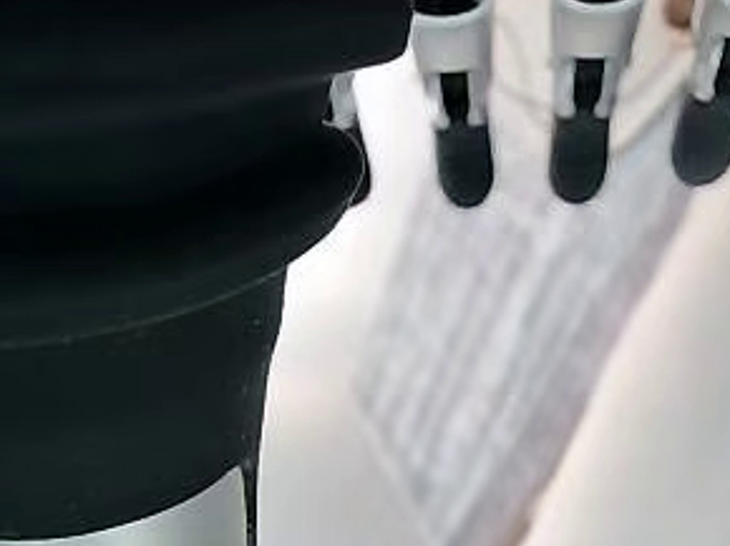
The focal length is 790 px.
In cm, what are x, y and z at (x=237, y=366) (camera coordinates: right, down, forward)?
(-1.1, 0.8, 7.0)

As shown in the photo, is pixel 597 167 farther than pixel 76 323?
Yes

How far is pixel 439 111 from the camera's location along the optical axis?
15.5 cm

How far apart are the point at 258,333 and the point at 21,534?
0.086ft

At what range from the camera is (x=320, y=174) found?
7.0cm

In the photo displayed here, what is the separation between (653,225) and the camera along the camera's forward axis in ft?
2.522

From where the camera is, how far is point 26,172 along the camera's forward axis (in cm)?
5.6

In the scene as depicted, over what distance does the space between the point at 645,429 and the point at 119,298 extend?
1.072 feet

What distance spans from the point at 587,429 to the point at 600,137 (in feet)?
0.835

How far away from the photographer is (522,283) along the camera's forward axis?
3.080 ft

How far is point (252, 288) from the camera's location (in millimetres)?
66

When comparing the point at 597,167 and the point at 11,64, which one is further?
the point at 597,167

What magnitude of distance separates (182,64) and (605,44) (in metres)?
0.112

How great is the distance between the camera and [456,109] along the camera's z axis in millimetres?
154

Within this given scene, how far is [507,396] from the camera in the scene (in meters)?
0.954

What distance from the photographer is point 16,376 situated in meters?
0.061

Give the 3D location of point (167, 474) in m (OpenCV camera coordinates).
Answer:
(-0.017, 0.017, 0.069)

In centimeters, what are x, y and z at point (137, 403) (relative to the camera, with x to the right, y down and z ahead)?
(-1.8, 1.0, 6.4)

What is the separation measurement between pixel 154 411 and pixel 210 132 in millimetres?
22
